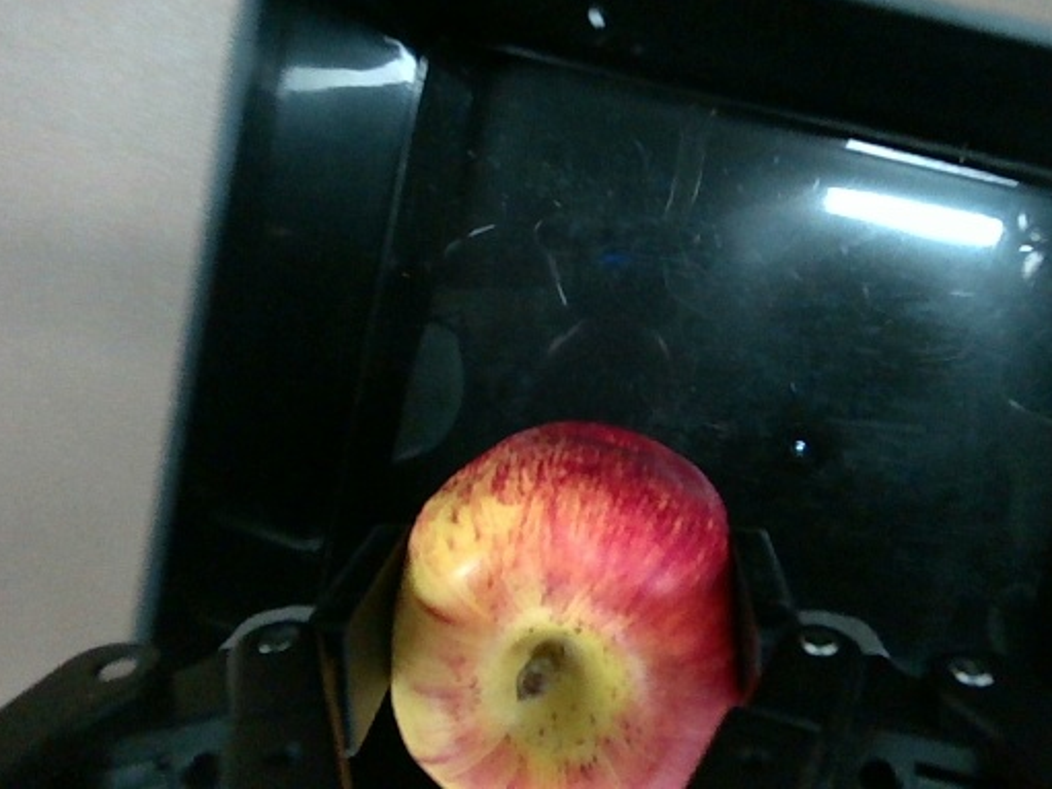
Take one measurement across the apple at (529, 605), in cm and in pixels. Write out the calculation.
Actual span ≈ 6.0 cm
Edges: (396, 605), (733, 605)
Span in pixels = 733 - 396 = 337 px
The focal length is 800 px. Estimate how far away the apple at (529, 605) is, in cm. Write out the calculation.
Distance = focal length · actual span / span in pixels = 800 · 6.0 / 337 = 14.2 cm
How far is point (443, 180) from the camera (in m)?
0.263
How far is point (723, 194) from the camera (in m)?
0.261
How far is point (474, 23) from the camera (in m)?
0.240
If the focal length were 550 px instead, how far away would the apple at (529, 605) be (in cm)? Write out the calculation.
Distance = focal length · actual span / span in pixels = 550 · 6.0 / 337 = 9.8 cm
